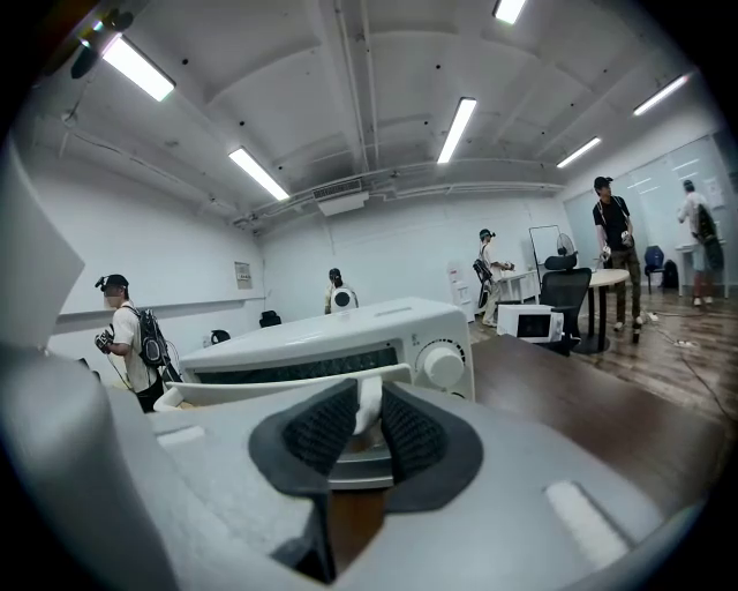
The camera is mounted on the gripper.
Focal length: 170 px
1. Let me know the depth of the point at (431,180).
314.2 cm
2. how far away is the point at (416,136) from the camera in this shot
235.9 cm
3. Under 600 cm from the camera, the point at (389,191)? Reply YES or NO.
YES
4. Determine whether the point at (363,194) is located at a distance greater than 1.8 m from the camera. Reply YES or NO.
YES
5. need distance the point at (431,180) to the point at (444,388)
407.7 cm
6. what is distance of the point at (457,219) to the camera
340.1 cm
